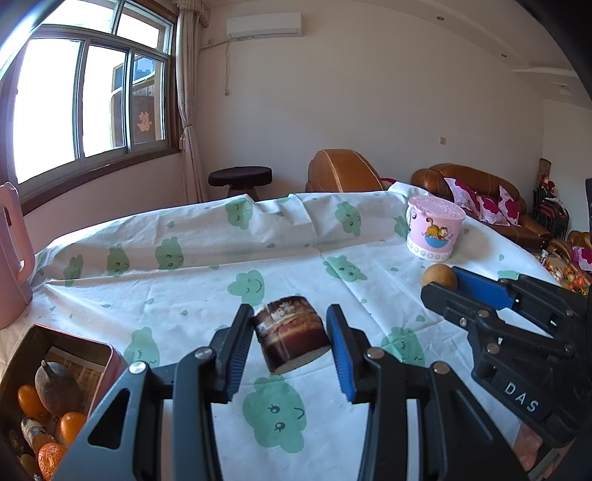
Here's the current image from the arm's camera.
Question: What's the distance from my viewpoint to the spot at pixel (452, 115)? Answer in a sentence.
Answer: The distance from the camera to the spot at pixel (452, 115) is 181.9 centimeters.

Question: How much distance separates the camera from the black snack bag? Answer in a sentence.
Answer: I'd need a view that shows the black snack bag, and this one doesn't.

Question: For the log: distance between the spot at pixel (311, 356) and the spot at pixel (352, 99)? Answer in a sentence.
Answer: Measured in 3D, the distance from the spot at pixel (311, 356) to the spot at pixel (352, 99) is 253.8 centimeters.

